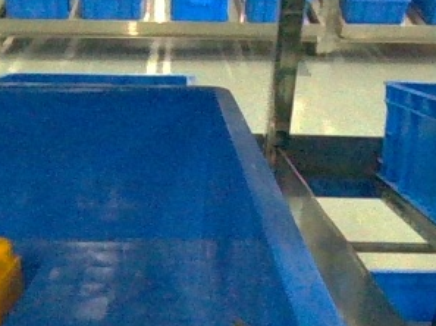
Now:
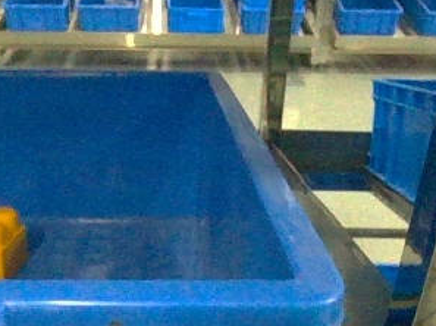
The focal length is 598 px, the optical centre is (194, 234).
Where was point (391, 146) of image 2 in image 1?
[404, 154]
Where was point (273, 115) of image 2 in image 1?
[281, 116]
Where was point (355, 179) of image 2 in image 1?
[365, 186]
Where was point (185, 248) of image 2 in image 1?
[190, 277]
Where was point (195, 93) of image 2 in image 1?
[202, 111]
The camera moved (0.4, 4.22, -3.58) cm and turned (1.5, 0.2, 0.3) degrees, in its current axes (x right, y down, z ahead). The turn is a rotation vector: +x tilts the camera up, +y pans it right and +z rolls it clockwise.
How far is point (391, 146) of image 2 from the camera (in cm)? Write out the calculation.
In image 1: (404, 154)
Lens distortion: small
Corrected for the turn = (404, 154) rotated by (-1.5, -0.2, -0.3) degrees = (401, 169)
Disparity in y = 169 - 146 = 23 px
Pixels from centre = 169 - 234 = -65 px
Depth = (focal length * move down - pixels from centre * move ahead) / disparity = (598 * 4.22 - (-65) * (-3.58)) / 23 = (2523.56 - 232.7) / 23 = 2290.86 / 23 = 99.6 cm
